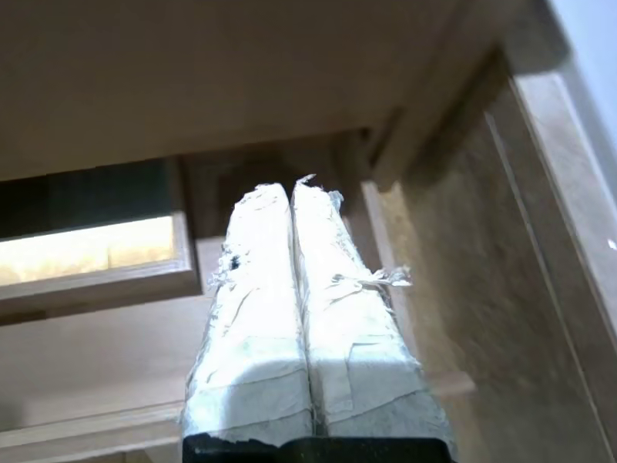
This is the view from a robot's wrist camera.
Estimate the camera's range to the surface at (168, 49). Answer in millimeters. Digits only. 410
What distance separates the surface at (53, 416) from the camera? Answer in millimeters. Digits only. 667
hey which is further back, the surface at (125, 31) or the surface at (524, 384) surface at (524, 384)
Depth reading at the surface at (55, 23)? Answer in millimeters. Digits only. 350
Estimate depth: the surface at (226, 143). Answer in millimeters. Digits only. 606
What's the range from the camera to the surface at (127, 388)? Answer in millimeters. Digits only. 690
